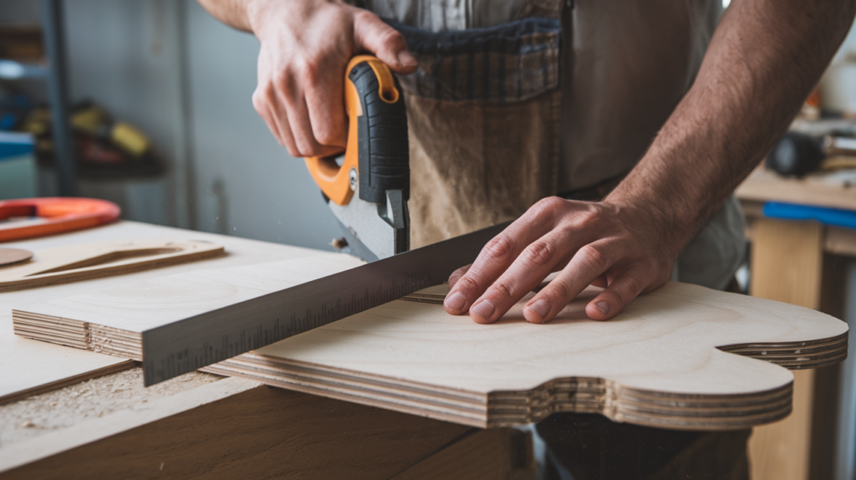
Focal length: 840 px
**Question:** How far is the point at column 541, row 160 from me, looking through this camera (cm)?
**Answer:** 94.7 cm or so.

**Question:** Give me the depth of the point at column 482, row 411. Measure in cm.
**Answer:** Somewhere near 51.1 cm.

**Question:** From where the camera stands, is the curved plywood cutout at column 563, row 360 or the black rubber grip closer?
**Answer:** Pretty sure it's the curved plywood cutout.

